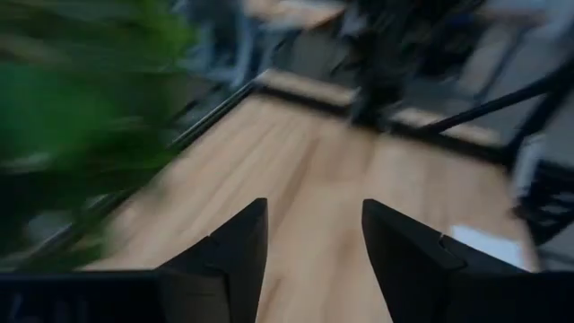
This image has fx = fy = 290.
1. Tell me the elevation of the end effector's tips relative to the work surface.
~33.3 cm.
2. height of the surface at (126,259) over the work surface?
~0.0 cm.
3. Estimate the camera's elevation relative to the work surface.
~41.5 cm.
